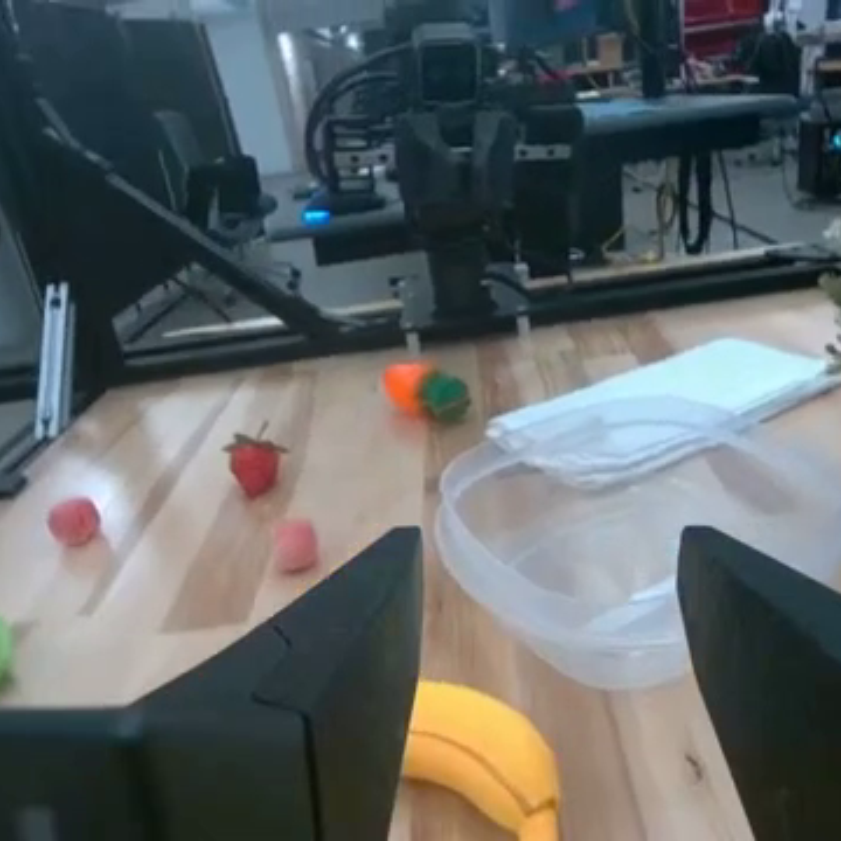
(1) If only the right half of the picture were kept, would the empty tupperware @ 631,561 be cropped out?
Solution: no
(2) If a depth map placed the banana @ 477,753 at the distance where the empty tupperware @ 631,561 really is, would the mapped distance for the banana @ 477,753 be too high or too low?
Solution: too high
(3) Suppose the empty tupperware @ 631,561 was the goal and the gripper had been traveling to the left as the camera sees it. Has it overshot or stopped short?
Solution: overshot
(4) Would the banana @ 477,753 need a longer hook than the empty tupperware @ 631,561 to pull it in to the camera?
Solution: no
